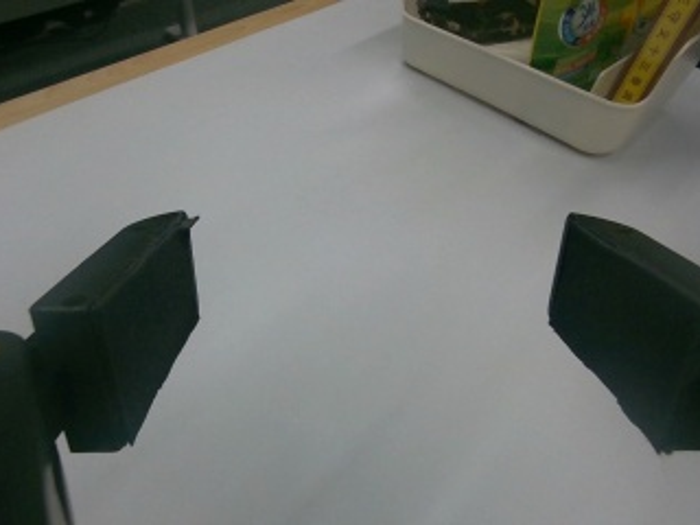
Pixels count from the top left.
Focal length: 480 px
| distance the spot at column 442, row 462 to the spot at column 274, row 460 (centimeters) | 7.6 |
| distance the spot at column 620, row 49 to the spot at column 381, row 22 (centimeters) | 24.8 |
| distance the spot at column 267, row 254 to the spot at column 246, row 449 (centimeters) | 11.8 |
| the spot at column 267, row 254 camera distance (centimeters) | 29.2 |
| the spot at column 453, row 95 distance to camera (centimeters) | 42.8 |
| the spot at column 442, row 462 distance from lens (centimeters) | 21.6 |
